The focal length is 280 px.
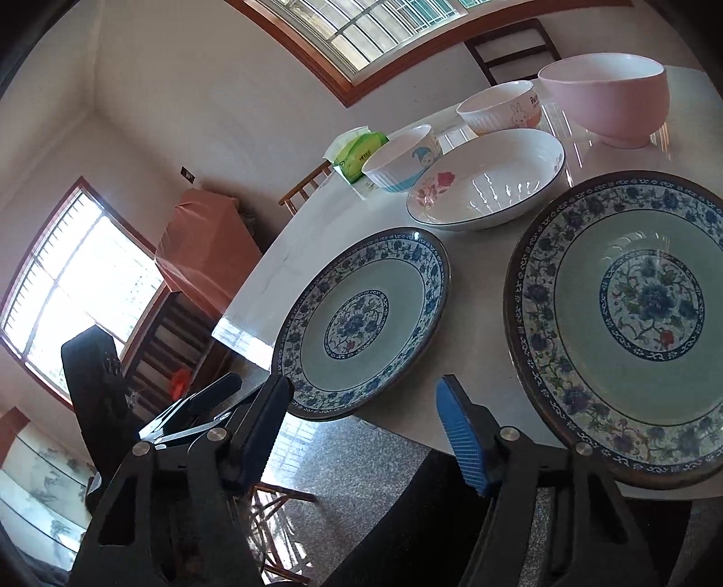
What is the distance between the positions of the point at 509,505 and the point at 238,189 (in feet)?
8.370

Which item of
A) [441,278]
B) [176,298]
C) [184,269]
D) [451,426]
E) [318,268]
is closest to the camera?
[451,426]

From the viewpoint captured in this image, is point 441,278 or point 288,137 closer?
point 441,278

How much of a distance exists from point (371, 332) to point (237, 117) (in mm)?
1923

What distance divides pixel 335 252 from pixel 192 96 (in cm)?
207.0

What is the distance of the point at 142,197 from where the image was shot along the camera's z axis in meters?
2.141

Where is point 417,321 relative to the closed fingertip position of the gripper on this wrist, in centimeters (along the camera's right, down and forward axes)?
(3.9, -2.6, 6.3)

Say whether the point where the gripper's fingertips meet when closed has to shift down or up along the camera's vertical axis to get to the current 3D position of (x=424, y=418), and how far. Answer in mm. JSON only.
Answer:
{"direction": "down", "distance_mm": 29}

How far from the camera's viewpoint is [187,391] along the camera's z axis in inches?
80.60

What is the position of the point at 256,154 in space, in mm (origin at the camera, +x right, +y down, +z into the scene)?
(-730, -1080, 1654)

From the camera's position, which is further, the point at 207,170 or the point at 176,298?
the point at 176,298

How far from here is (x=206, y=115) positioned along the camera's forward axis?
4.705ft

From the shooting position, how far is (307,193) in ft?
5.274

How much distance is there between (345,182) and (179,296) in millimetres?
2569

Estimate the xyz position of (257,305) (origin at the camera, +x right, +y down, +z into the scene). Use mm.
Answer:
(-186, -3, 481)

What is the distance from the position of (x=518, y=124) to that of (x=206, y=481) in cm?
35.6

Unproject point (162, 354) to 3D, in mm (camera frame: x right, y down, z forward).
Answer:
(-1996, 481, 2261)

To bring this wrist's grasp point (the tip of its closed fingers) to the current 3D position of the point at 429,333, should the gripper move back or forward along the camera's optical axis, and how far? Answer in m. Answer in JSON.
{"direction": "forward", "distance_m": 0.032}

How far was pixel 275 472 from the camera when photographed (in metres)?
1.182

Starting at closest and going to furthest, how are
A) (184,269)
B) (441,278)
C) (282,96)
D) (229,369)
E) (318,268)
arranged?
(441,278), (318,268), (282,96), (184,269), (229,369)

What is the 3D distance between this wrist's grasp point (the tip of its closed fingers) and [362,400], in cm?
3.9

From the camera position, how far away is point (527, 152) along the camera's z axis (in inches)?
8.32

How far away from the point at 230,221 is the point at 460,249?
90.84 inches

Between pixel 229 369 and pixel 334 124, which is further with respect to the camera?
pixel 229 369

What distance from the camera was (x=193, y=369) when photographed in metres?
2.388

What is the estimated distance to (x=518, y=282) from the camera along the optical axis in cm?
13.4

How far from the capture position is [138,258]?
2285mm
